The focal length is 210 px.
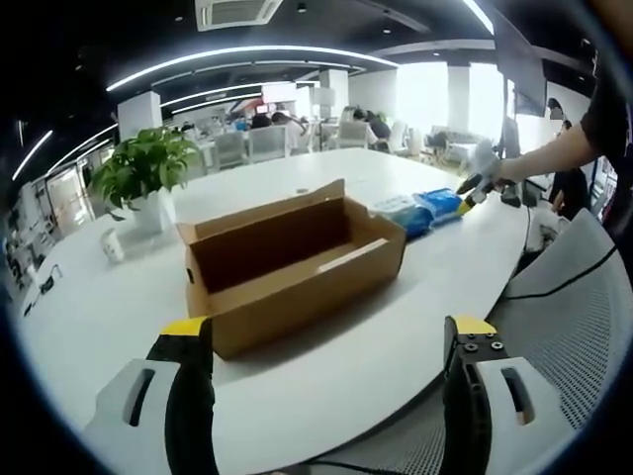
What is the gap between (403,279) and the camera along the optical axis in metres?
0.32

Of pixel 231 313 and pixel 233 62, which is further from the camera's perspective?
pixel 233 62

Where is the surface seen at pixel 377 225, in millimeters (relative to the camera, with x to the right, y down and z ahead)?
(84, -7, 333)

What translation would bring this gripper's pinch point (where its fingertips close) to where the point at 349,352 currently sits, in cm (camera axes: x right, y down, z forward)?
(3.2, 9.8, 9.7)

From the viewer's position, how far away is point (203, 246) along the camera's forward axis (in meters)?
0.28

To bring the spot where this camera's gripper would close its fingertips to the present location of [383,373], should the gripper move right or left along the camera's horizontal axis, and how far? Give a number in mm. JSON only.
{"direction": "right", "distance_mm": 69}

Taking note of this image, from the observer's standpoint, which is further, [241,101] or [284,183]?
[241,101]

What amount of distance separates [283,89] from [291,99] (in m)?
0.23

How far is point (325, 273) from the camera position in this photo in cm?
22.3

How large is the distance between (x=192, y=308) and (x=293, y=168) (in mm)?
825

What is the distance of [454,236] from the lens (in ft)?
1.36

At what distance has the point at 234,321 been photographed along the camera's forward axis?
18.5cm

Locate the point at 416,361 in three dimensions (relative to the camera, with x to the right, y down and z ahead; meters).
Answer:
(0.110, 0.159, 0.199)

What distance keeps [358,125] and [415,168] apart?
7.807ft

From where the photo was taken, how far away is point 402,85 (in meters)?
4.55

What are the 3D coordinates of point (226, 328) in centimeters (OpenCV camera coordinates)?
(-10.3, 10.2, 18.3)

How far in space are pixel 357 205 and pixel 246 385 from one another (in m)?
0.32

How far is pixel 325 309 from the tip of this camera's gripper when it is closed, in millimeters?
144

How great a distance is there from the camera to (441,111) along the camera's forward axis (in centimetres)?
399.0

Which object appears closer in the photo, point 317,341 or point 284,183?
point 317,341

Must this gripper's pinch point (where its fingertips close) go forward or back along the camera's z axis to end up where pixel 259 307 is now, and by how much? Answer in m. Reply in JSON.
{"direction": "forward", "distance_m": 0.071}

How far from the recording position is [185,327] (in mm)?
83

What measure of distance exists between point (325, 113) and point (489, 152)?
4108mm

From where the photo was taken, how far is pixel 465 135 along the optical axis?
12.212ft

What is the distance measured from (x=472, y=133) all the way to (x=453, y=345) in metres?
5.32

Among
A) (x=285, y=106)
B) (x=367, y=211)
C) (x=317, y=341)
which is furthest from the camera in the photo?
(x=285, y=106)

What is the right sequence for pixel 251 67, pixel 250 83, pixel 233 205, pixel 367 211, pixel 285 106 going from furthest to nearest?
pixel 250 83 > pixel 251 67 > pixel 285 106 > pixel 233 205 > pixel 367 211
